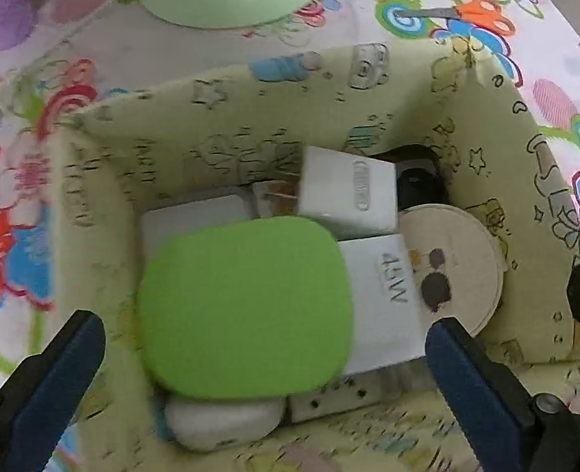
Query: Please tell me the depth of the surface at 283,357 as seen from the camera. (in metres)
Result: 0.146 m
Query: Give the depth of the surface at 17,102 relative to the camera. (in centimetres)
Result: 24.5 cm
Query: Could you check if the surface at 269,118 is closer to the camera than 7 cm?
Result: no
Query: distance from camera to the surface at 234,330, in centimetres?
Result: 15.1 cm
